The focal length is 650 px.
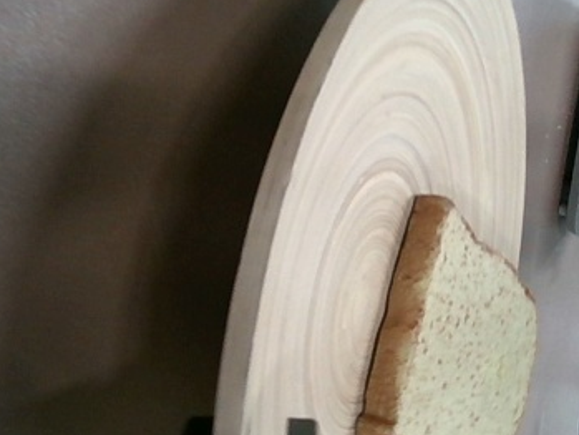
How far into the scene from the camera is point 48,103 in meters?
0.152

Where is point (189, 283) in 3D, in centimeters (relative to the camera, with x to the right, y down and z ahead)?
(-3.1, 2.1, 20.3)

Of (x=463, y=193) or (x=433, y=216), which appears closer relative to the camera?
(x=433, y=216)

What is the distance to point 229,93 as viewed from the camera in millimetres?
207

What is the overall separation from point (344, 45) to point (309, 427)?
3.74 inches

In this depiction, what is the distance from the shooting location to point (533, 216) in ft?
2.053

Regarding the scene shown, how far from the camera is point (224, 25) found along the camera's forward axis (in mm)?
200

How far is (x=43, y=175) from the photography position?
15.4 centimetres

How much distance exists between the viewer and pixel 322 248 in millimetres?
230

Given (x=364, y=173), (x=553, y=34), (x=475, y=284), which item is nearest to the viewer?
(x=364, y=173)

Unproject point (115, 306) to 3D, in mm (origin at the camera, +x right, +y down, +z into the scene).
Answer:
(-49, 25, 179)

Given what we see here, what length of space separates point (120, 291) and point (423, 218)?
0.151m

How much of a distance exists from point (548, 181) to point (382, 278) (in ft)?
1.479

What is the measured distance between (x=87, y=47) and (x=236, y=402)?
0.304 feet

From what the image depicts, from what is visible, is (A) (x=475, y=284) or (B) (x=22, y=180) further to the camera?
(A) (x=475, y=284)

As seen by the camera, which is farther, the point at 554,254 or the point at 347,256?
the point at 554,254

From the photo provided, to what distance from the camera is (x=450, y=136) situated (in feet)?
0.982

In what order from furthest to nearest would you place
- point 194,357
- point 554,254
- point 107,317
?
point 554,254 → point 194,357 → point 107,317

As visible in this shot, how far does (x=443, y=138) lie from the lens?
29.6 cm

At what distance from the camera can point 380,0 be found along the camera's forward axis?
0.191 metres

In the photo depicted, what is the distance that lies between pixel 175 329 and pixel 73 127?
0.240 feet

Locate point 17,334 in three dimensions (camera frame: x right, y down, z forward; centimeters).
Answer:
(-6.6, 2.8, 15.4)

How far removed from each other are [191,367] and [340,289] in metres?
0.069
